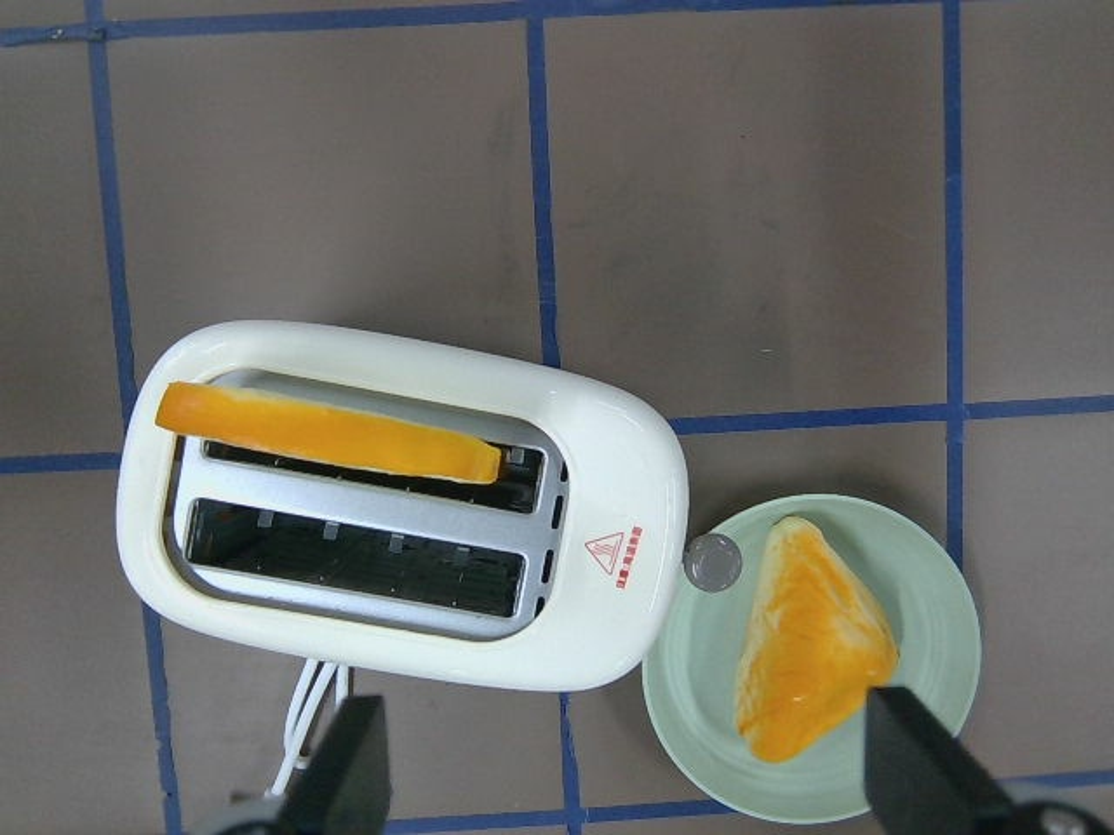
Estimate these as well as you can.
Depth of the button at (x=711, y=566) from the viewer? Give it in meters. About 0.335 m.
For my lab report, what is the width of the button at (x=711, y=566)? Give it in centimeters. About 2.4 cm.
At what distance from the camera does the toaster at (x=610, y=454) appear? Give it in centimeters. About 31.3 cm.
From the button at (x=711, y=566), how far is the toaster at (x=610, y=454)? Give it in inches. About 2.7 in.
